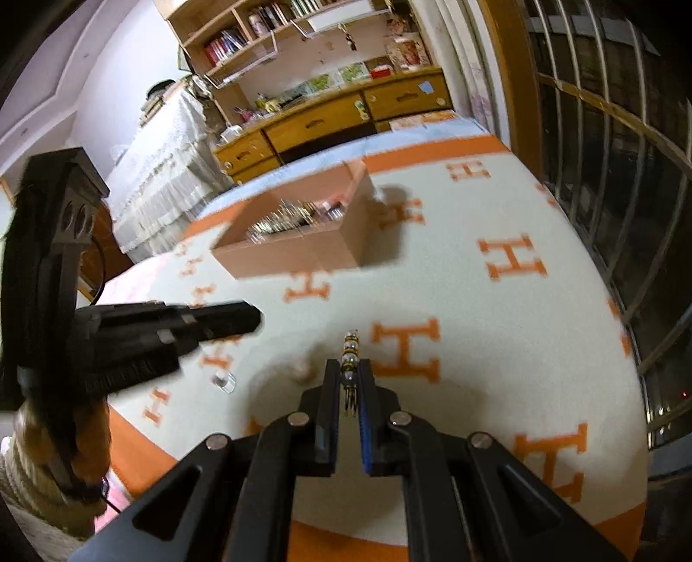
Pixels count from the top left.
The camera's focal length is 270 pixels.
farther from lens, the spot at (x=376, y=209) or the spot at (x=503, y=316) - The spot at (x=376, y=209).
closest to lens, the spot at (x=507, y=212) or the spot at (x=486, y=150) - The spot at (x=507, y=212).
the spot at (x=536, y=131) compared to the spot at (x=183, y=183), nearer - The spot at (x=536, y=131).
3D distance between the spot at (x=507, y=212) and the spot at (x=503, y=316) - 112 millimetres.
depth of the spot at (x=249, y=89) - 1223 millimetres.
